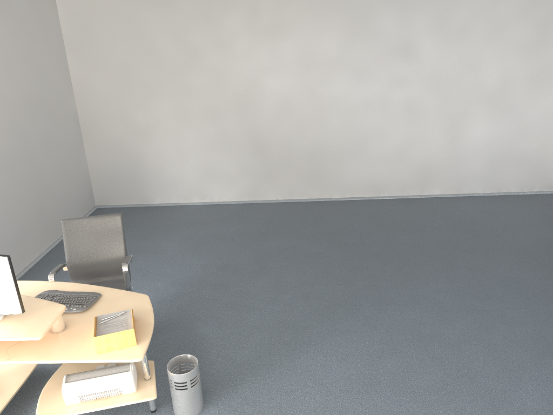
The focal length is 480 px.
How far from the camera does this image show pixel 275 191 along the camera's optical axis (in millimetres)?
7152

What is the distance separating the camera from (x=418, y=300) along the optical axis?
4.48 metres

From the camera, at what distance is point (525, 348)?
12.3ft

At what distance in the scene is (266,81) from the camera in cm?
659

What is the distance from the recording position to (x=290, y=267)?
17.1 ft

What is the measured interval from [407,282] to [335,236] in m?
1.33

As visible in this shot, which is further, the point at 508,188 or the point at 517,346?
the point at 508,188

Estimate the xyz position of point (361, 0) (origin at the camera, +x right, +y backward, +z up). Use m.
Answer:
(1.09, -6.18, 2.67)

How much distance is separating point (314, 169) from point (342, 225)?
115 centimetres

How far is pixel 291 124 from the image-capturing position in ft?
22.3

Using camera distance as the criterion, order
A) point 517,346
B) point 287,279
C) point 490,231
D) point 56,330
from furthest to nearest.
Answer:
point 490,231 > point 287,279 > point 517,346 > point 56,330

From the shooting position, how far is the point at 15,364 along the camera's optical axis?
3.66 meters

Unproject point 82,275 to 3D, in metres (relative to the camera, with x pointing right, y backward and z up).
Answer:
(-1.63, -4.03, -0.57)

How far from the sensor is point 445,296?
4507mm

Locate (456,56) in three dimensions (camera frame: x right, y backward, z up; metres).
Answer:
(2.40, -6.37, 2.01)

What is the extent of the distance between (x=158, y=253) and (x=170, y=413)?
8.74ft

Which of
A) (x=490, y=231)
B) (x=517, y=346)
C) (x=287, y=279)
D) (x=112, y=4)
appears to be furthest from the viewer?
(x=112, y=4)

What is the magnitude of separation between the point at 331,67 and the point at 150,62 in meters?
2.48

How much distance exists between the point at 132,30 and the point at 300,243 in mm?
3648

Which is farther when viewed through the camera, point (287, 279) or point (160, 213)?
point (160, 213)

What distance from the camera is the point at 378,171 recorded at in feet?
22.9

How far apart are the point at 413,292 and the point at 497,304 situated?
0.74 metres

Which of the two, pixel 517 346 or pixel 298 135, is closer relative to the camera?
pixel 517 346
